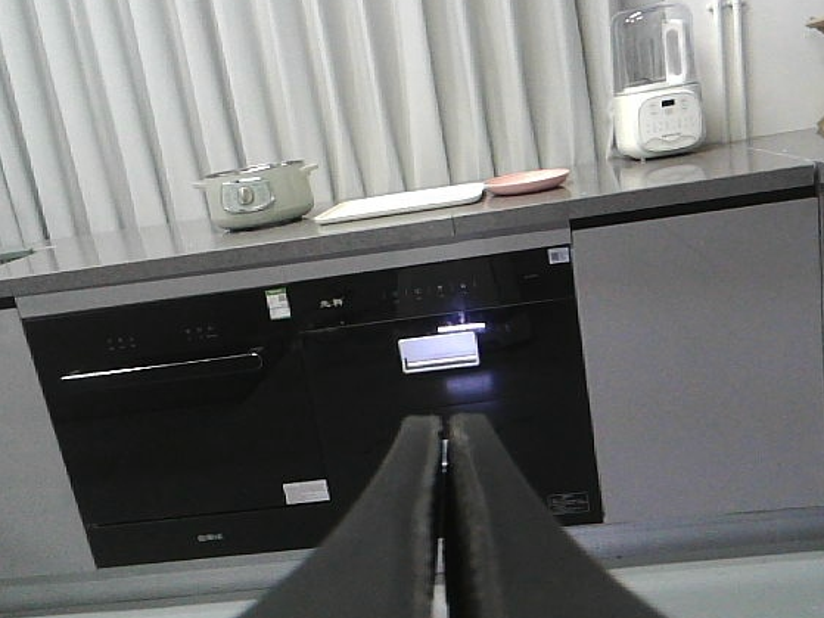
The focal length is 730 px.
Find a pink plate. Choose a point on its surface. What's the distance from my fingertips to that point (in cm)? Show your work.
Where the fingertips would meet: pixel (445, 469), depth ≈ 12.0 cm
Pink plate: pixel (521, 183), depth ≈ 154.0 cm
Forward = object depth − fingertip depth = 154.0 − 12.0 = 142.0 cm
Right of the fingertips ≈ 16.0 cm
Down from the fingertips ≈ -24.8 cm
Total distance = √(forward² + right² + down²) = √(142.0² + 16.0² + (-24.8)²) = 145.0 cm
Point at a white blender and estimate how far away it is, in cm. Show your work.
Position in the image: (658, 99)
Edge pixels: (644, 7), (663, 155)
Apparent size = √((663 − 644)² + (155 − 7)²) = 149 px
True size ≈ 35.7 cm
Depth = focal length × true size / apparent size = 730 × 35.7 / 149 = 174.9 cm
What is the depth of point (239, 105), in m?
2.030
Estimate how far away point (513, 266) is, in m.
1.452
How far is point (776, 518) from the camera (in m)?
1.561
